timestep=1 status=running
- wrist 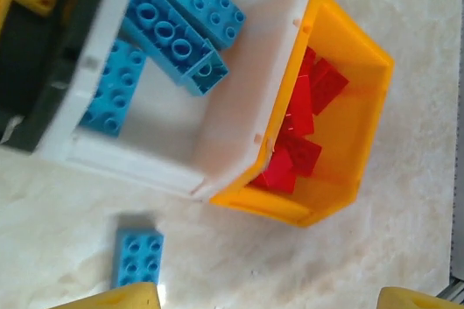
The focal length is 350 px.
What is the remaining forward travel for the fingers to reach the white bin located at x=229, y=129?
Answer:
Roughly 183 mm ahead of the tips.
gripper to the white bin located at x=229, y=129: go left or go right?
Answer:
I'd say left.
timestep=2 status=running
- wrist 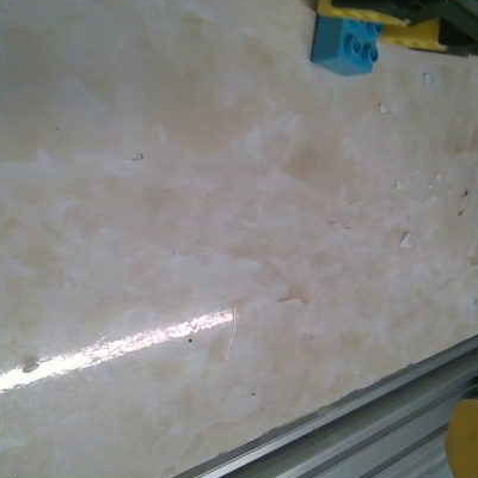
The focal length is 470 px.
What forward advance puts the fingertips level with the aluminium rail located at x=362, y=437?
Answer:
The aluminium rail located at x=362, y=437 is 187 mm ahead.
